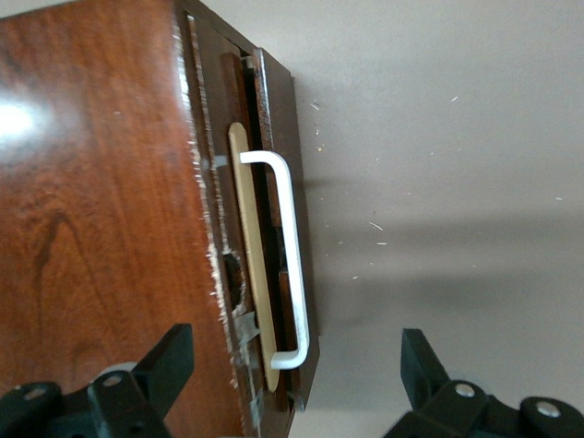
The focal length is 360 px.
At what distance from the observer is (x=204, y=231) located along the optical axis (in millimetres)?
205

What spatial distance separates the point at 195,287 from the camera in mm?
214

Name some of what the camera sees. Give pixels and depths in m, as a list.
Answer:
- handle [293,257]: 0.247 m

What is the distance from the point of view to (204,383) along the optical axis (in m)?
0.23

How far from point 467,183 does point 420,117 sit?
8.3 cm

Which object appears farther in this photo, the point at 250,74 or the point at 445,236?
the point at 445,236

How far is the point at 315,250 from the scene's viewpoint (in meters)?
0.41

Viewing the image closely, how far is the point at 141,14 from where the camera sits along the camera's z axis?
18.7 centimetres

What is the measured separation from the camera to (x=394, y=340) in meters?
0.41

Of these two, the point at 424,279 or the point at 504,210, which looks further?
the point at 424,279

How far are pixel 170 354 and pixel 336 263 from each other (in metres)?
0.29

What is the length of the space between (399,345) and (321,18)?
0.37 metres

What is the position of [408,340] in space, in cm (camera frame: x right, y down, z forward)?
(4.4, 4.6, 13.4)

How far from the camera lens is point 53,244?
23.1 centimetres

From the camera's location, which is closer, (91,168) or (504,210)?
(91,168)

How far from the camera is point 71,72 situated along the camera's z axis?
203 millimetres

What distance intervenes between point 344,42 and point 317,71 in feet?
0.12

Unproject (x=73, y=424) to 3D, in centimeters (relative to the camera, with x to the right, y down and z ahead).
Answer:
(-6.4, 6.1, 10.4)
